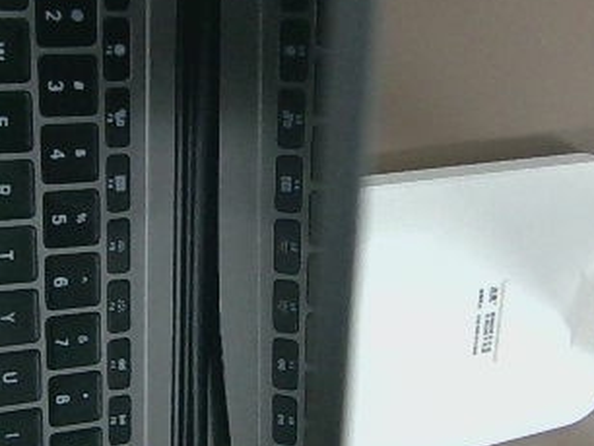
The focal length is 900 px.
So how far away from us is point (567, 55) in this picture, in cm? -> 38.4 centimetres
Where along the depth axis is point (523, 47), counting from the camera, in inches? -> 14.6 inches
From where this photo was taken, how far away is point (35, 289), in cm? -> 27.6 centimetres
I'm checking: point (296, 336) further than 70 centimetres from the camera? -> No
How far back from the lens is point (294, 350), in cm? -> 33.4 centimetres
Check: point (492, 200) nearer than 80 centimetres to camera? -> Yes
